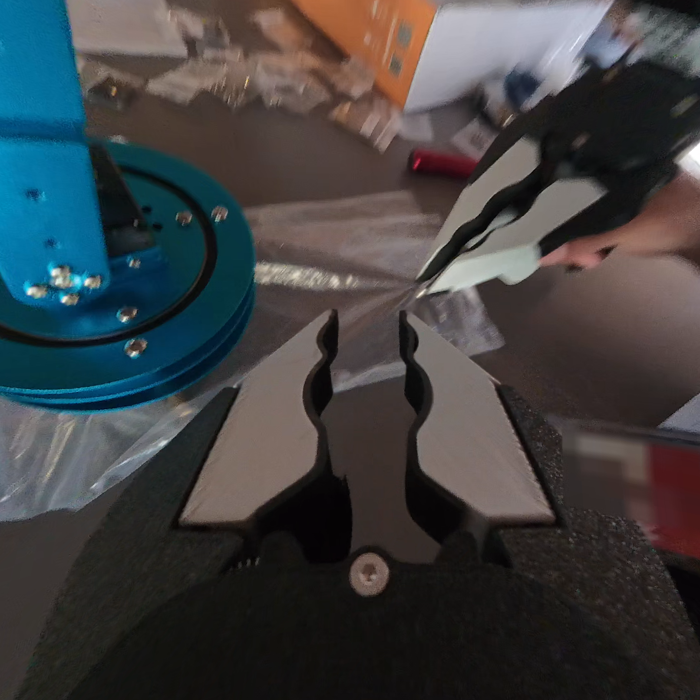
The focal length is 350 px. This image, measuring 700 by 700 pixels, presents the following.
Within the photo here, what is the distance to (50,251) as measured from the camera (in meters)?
0.108

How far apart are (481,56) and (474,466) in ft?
1.465

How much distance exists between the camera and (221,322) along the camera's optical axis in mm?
144

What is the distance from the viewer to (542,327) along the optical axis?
27.4cm

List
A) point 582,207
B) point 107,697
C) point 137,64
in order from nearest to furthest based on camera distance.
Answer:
point 107,697 → point 582,207 → point 137,64

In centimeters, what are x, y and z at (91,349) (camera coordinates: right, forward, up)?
(-8.8, 12.8, 0.0)

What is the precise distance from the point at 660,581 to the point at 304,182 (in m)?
0.301

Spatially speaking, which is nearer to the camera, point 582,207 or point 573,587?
point 573,587

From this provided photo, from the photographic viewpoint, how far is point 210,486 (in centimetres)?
7.1

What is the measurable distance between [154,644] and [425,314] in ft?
0.761

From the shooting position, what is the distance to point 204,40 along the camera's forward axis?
13.05 inches

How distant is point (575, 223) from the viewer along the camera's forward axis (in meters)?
0.170

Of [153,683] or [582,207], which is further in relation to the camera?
[582,207]

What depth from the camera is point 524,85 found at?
0.386m

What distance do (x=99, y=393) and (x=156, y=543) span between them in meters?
0.089

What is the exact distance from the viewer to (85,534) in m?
0.168

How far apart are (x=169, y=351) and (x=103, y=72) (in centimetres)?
29.1

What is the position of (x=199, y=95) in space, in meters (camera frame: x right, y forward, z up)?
(-0.123, 0.300, 0.211)

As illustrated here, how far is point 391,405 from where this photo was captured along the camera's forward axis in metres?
0.221

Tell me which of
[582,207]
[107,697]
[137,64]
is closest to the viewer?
[107,697]

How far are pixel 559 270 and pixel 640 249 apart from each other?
0.081 meters

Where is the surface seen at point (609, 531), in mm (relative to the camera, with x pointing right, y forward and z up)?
(46, 58, -32)
